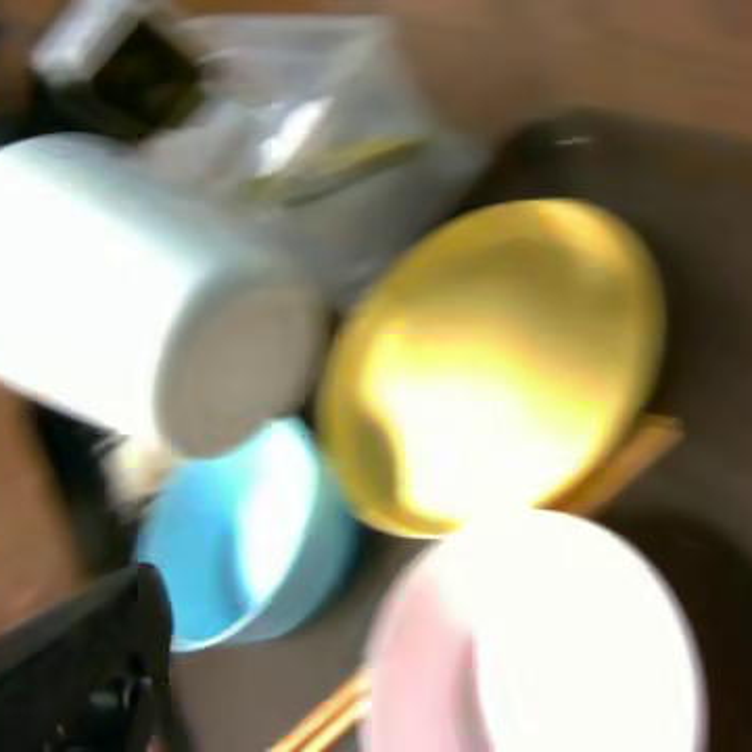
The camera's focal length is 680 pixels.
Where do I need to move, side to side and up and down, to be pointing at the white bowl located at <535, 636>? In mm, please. Right by 27 mm and down by 132 mm.
